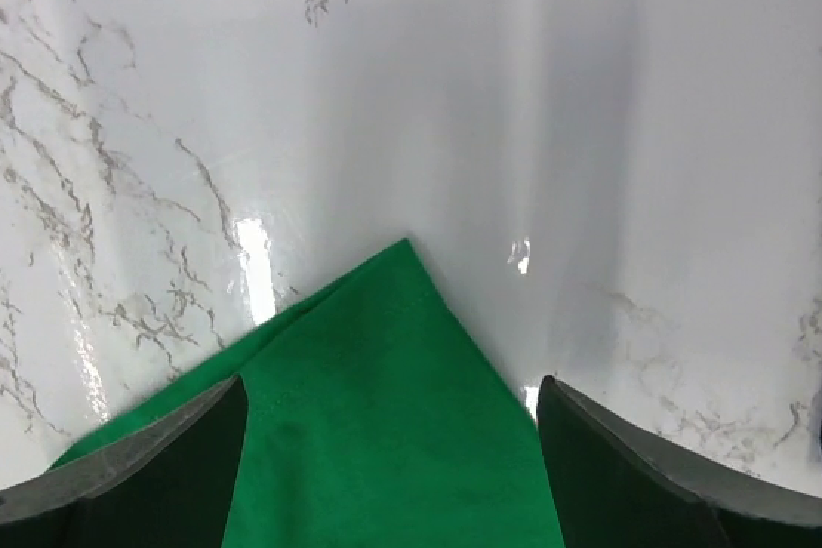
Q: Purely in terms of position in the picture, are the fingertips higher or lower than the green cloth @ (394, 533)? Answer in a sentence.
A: The fingertips are higher in the picture.
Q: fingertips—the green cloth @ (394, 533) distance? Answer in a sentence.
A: The green cloth sits 55mm from the gripper's fingertips.
